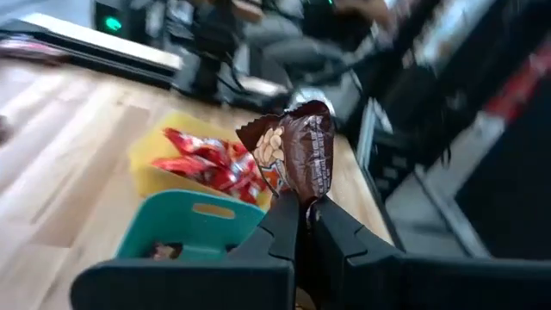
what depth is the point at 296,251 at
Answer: Looks like 0.069 m.
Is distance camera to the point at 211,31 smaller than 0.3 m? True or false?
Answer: False.
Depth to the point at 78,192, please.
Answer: About 0.345 m.
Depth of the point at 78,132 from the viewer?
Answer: About 0.418 m.
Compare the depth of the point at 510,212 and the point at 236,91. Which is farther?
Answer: The point at 510,212 sits farther back.
